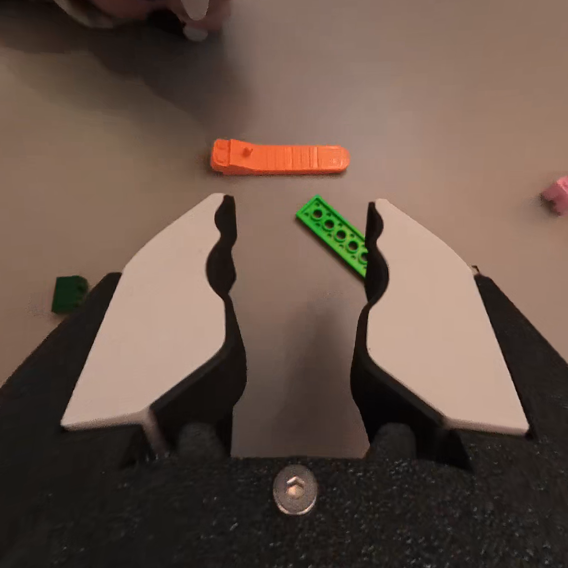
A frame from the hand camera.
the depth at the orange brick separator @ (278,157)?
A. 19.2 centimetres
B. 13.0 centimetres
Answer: A.
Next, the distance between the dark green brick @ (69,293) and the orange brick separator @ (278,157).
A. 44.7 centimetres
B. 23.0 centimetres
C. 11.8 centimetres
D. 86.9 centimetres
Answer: C.
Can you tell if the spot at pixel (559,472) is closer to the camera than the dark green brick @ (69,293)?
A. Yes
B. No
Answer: A.
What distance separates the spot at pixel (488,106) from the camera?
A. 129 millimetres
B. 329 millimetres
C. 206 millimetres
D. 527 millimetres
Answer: C.
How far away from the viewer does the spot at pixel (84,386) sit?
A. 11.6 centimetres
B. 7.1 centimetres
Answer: B.
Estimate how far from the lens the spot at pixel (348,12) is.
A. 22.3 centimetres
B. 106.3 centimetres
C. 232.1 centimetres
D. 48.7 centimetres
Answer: A.
